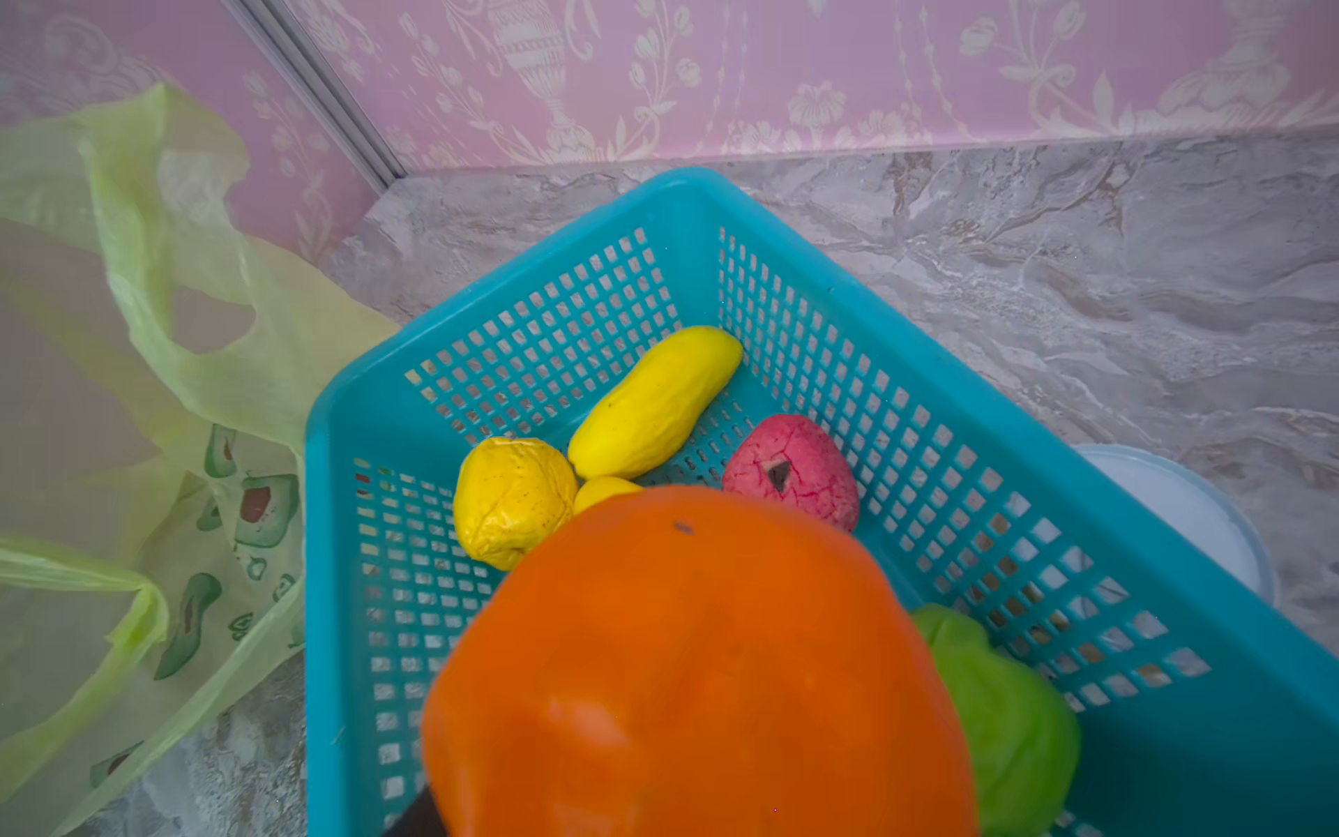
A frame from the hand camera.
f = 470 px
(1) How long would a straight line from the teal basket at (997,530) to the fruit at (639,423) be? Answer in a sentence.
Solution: My estimate is 17.1 cm.
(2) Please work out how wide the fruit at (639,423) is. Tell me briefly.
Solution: The fruit at (639,423): about 4.9 cm.
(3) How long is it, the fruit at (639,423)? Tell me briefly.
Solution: 12.0 cm end to end.
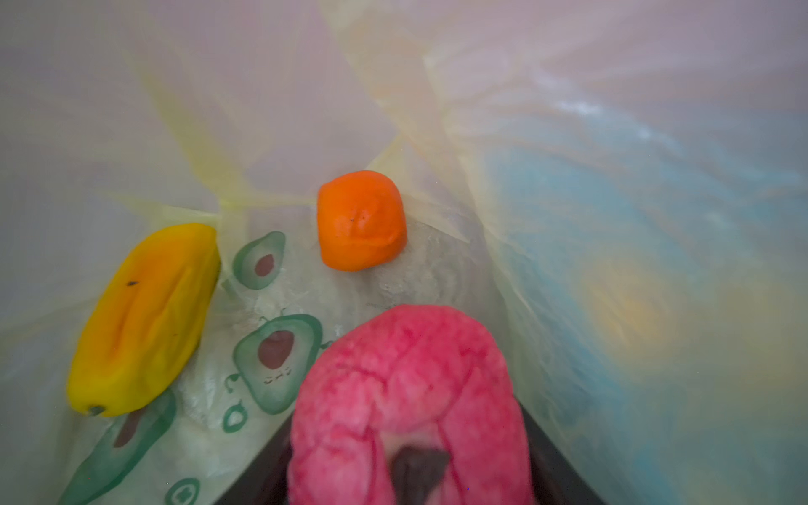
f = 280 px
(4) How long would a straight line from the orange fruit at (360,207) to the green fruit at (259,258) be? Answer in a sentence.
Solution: My estimate is 9.3 cm.
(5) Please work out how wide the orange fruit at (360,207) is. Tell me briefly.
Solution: The orange fruit at (360,207): about 5.4 cm.
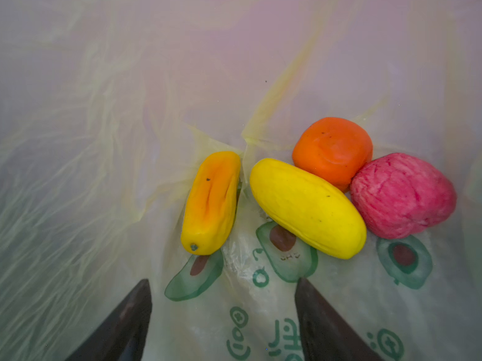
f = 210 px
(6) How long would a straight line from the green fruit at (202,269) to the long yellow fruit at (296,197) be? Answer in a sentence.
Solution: My estimate is 11.1 cm.
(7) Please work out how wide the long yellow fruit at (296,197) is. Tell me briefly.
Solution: The long yellow fruit at (296,197): about 5.3 cm.
